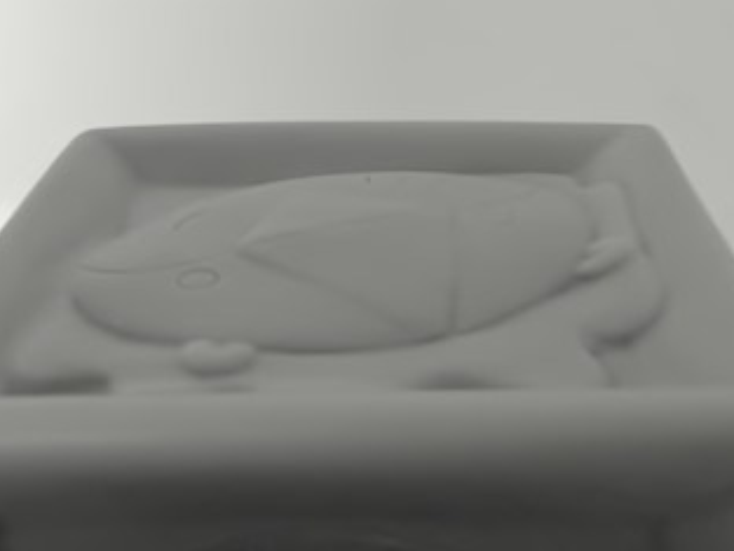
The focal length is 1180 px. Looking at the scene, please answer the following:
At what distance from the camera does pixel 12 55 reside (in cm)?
20.5

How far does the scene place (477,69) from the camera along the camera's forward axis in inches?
8.04

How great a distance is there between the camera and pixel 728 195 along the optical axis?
0.692ft

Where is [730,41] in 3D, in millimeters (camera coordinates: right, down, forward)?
(62, -40, 202)

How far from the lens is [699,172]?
210 mm

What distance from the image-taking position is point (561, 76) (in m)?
0.20

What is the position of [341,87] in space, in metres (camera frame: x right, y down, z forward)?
(-0.005, -0.033, 0.206)

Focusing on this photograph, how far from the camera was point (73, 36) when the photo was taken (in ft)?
0.67

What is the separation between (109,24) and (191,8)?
15mm

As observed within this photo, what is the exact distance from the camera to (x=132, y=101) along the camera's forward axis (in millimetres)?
207

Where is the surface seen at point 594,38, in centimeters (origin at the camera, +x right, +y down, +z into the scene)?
(3.9, -4.1, 20.2)

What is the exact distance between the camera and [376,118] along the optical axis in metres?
0.21

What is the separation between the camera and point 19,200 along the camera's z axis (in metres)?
0.21
